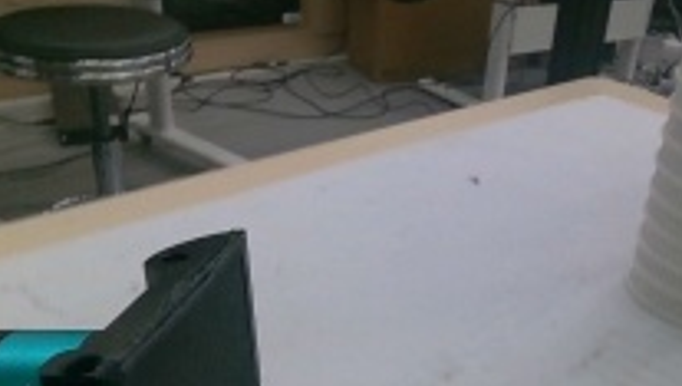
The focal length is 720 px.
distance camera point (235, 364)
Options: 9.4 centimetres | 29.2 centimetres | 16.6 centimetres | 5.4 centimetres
9.4 centimetres

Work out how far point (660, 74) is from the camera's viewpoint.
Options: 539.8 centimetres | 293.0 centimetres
293.0 centimetres

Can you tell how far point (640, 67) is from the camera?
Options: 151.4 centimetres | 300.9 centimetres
300.9 centimetres

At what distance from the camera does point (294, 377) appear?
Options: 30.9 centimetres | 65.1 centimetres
30.9 centimetres

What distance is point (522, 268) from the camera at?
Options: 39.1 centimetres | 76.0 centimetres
39.1 centimetres

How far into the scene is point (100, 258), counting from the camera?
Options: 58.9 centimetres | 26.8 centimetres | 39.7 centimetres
39.7 centimetres

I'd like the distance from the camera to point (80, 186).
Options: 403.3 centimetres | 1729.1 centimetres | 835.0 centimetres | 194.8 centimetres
194.8 centimetres

